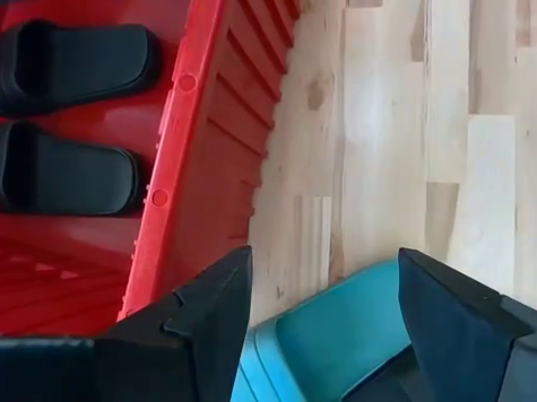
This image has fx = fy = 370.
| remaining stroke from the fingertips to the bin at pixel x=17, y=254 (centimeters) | 26 |
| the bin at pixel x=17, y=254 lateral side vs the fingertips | left |
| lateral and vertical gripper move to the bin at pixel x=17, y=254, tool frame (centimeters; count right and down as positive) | [-32, 14] |
